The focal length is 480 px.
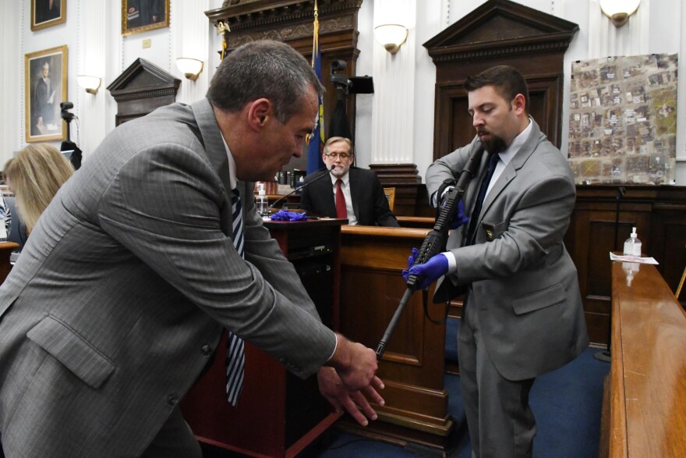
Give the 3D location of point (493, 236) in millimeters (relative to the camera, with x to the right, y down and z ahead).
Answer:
(505, 24, 1627)

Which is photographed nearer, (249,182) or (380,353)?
(380,353)

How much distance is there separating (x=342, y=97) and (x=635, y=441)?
4849 mm

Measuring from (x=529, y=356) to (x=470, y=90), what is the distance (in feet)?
3.05

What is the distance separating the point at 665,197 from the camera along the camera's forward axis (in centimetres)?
403

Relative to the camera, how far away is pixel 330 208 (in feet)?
11.6

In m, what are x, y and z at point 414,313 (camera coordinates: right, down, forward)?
(0.35, 0.41, 2.36)

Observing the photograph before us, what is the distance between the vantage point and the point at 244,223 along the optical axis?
136cm

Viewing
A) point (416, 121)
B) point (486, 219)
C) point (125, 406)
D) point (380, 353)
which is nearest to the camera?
point (125, 406)

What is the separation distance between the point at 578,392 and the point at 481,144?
1.86 metres

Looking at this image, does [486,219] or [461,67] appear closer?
[486,219]

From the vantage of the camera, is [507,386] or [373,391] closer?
[373,391]

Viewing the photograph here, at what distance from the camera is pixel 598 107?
4.21 m

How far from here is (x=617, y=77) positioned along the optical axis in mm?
4145

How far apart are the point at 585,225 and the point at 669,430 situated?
366cm

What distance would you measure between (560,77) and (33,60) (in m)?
8.49

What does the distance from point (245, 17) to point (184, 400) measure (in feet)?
17.8

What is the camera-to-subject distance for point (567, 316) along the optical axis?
5.26 ft

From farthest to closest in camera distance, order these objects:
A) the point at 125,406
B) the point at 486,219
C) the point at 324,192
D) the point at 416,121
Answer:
the point at 416,121
the point at 324,192
the point at 486,219
the point at 125,406

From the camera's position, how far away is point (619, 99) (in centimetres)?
411

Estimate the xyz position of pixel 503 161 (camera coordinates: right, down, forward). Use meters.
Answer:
(0.58, -0.24, 1.73)

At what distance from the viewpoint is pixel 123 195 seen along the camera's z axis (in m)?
0.88

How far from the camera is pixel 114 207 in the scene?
0.89 metres
